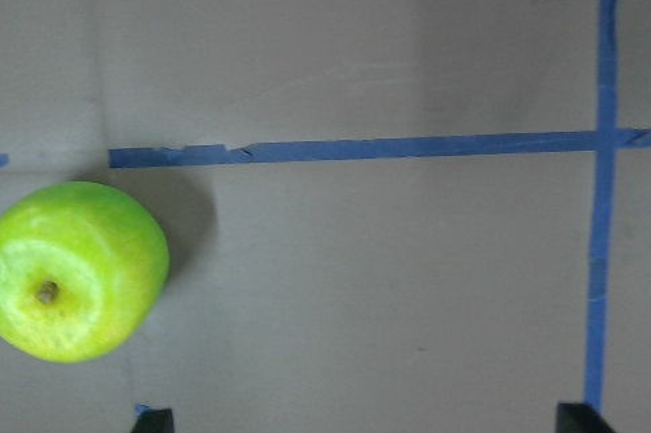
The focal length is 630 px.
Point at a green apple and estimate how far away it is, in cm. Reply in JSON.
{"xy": [71, 268], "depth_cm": 26.8}
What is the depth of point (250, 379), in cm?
33.9
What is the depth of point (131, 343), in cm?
33.6
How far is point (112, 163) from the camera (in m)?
0.316
